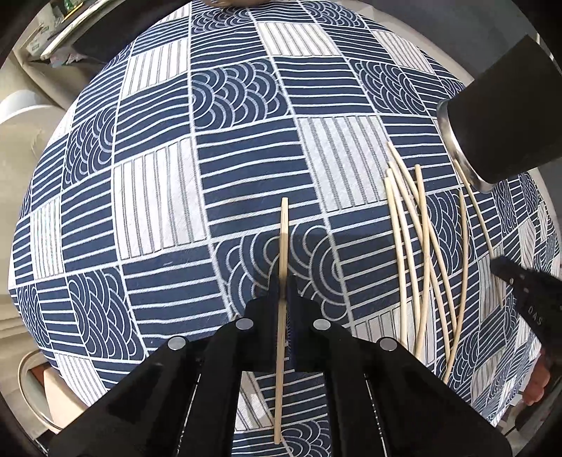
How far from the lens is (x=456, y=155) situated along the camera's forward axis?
0.500 ft

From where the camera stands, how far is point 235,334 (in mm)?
71

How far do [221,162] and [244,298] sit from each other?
0.289 ft

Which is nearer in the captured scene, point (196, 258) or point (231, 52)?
point (196, 258)

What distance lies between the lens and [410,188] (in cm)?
14.6

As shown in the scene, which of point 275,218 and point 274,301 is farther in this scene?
point 275,218

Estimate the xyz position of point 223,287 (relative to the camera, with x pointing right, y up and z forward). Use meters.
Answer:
(-0.034, -0.036, 0.126)

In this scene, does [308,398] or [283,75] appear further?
[283,75]

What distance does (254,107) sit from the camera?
14.2cm

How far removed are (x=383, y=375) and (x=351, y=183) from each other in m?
0.12

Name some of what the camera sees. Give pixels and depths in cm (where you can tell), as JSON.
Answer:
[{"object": "steel base ring", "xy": [449, 138]}, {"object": "tan chopstick", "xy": [284, 229], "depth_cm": 13.0}]

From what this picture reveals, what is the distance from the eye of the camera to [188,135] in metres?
0.14

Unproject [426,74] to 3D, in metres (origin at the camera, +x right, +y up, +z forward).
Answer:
(0.183, 0.192, 0.172)

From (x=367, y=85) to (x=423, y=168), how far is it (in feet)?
0.30

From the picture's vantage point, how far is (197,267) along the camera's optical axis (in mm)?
126

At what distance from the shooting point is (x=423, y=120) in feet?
0.52

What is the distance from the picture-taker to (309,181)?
5.45 inches

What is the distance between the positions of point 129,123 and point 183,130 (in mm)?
58
